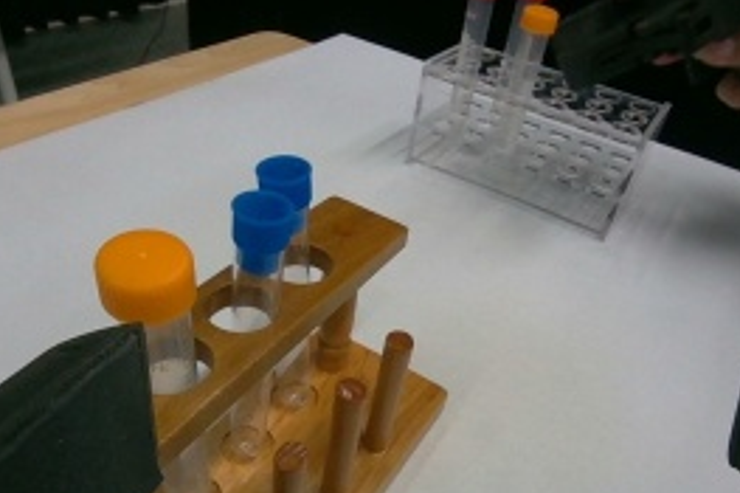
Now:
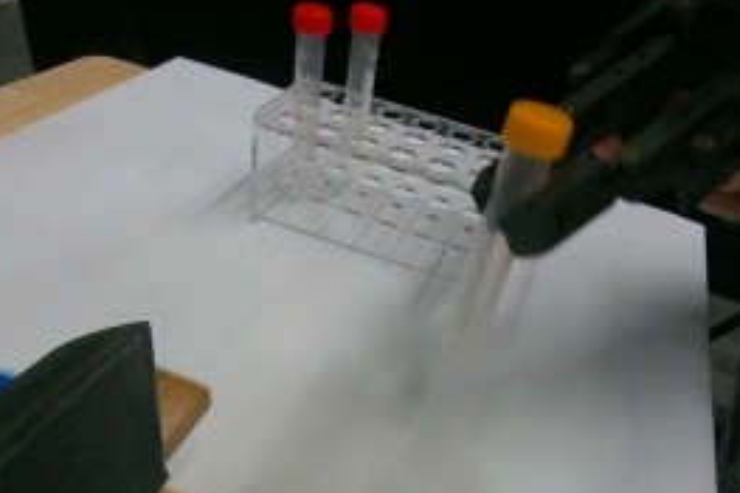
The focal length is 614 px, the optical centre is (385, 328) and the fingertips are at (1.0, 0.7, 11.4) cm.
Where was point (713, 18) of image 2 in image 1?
out of view
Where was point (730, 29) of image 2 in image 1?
out of view
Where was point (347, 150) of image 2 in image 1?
[505, 100]
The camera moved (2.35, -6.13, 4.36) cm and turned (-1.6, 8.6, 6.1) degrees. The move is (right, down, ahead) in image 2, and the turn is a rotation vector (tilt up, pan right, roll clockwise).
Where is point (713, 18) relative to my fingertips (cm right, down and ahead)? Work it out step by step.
Same point in image 1: out of view, so can't triangulate
Estimated depth ≈ 21.6 cm
Right of the camera ≈ 11.7 cm
Down from the camera ≈ -11.0 cm
From the fingertips = (right, down, depth) - fingertips = (11.7, -11.0, 21.6) - (1.0, 0.7, 11.4) = (10.7, -11.7, 10.2) cm
Between the fingers? no
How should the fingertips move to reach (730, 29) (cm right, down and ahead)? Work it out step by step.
Same point in image 1: out of view, so can't triangulate
Estimated depth ≈ 21.0 cm
Right of the camera = (x - centre x) × depth / focal length = (730 - 385) × 21.0 / 614 = 11.8 cm
Down from the camera = (y - centre y) × depth / focal length = (29 - 328) × 21.0 / 614 = -10.2 cm
From the fingertips = (right, down, depth) - fingertips = (11.8, -10.2, 21.0) - (1.0, 0.7, 11.4) = (10.8, -10.9, 9.6) cm
Between the fingers? no
